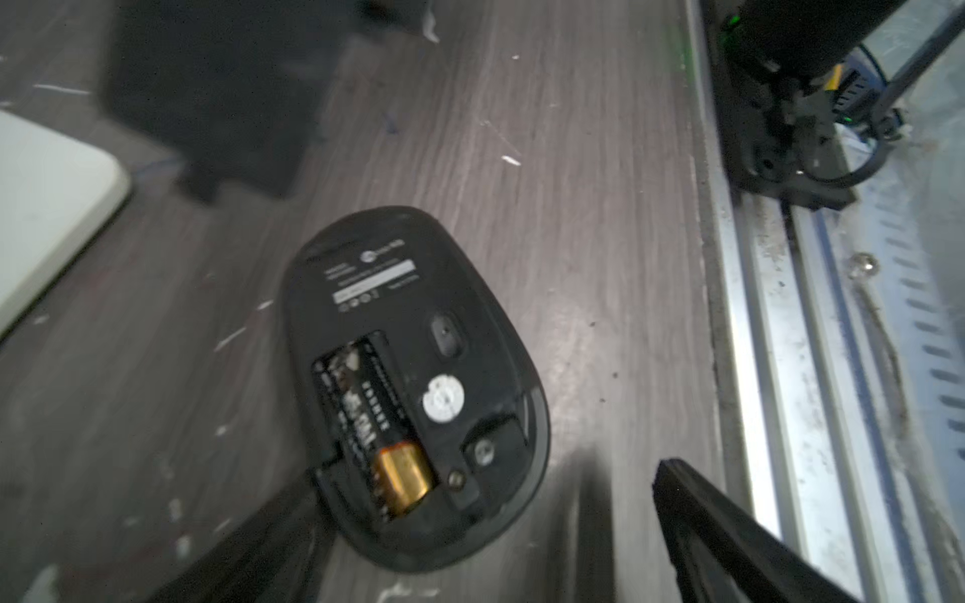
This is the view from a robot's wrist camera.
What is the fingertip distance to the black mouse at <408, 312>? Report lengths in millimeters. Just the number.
50

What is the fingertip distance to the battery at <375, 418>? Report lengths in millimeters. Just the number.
37

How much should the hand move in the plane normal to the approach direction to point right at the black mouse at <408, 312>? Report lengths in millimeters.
23 left, then 41 up

